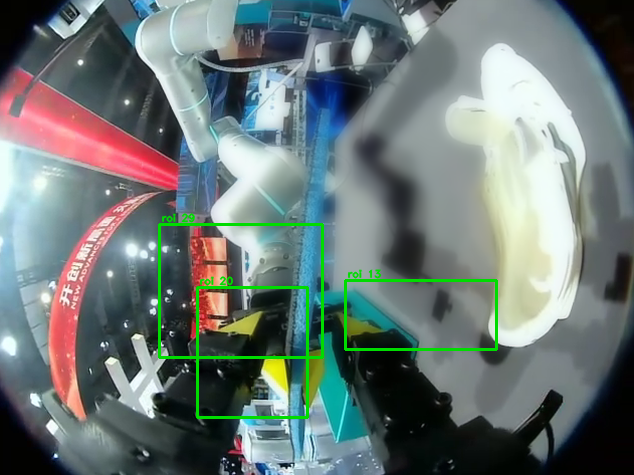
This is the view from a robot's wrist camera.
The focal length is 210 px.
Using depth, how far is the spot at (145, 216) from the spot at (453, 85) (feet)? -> Approximately 19.1 ft.
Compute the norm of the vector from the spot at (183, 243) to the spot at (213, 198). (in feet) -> Estimated: 14.7 ft.
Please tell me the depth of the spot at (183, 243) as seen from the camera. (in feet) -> Roughly 18.1 ft from the viewpoint.
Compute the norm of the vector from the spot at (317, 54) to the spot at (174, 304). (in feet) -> Best guess: 21.9 ft.
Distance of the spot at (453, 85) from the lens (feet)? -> Looks like 0.7 ft.
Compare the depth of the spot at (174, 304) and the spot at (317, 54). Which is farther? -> The spot at (174, 304), I'd say.
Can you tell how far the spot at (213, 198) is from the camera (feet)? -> The camera is 7.0 ft from the spot at (213, 198).
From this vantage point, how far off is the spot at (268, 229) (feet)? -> It's roughly 1.0 ft from the lens.
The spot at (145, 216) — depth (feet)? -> About 13.1 ft.
